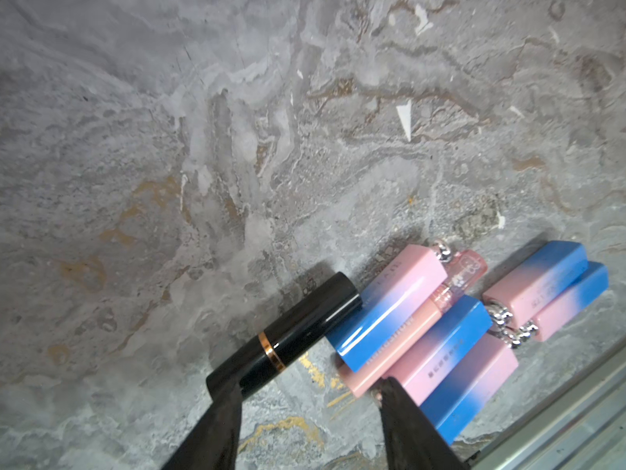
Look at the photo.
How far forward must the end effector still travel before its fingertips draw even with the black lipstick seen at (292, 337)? Around 2.2 centimetres
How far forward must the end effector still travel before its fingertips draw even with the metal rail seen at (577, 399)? Around 7.6 centimetres
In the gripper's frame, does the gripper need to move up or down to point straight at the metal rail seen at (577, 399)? Down
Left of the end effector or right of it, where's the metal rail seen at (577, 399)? Right
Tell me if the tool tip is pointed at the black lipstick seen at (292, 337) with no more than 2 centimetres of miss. Yes
